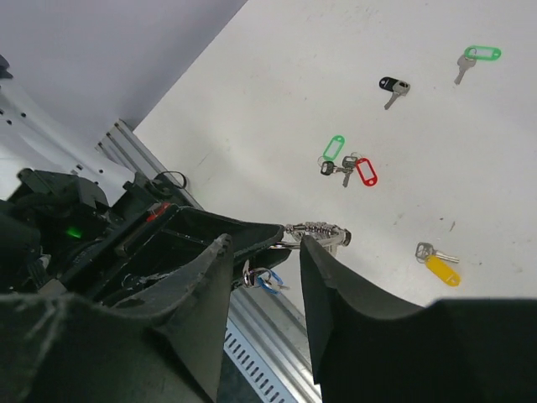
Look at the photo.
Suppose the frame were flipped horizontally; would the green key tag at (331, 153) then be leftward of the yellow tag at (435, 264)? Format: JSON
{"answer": "no"}
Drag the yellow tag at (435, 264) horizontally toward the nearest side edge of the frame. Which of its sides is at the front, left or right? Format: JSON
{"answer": "right"}
